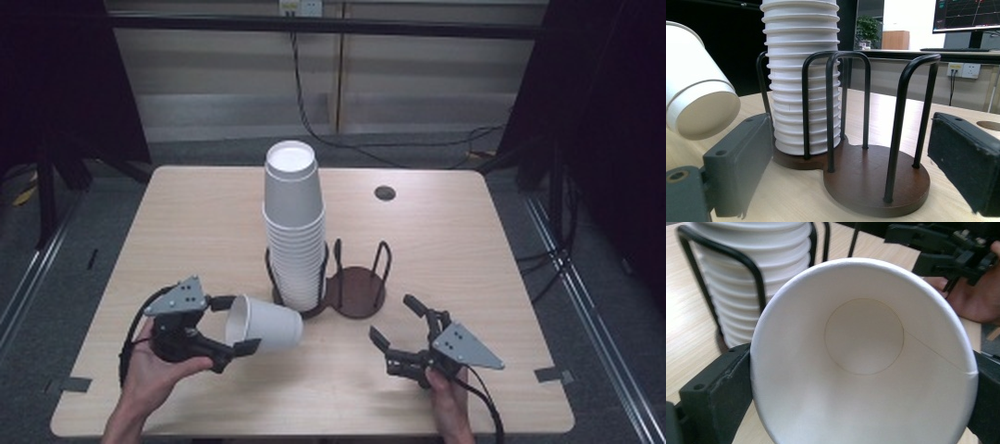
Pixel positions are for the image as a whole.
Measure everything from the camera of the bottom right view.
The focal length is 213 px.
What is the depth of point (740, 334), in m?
0.193
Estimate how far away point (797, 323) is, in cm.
9.1
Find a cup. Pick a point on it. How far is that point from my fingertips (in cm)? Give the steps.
Where the fingertips would meet: at (843, 353), depth ~ 11.4 cm
Cup: at (863, 358), depth ~ 12.0 cm
Ahead = object depth - fingertip depth = 12.0 - 11.4 = 0.6 cm
Right of the fingertips ~ 1.1 cm
Down from the fingertips ~ 0.3 cm
Distance = sqrt(ahead**2 + right**2 + down**2) = sqrt(0.6**2 + 1.1**2 + 0.3**2) = 1.3 cm
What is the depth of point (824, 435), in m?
0.091
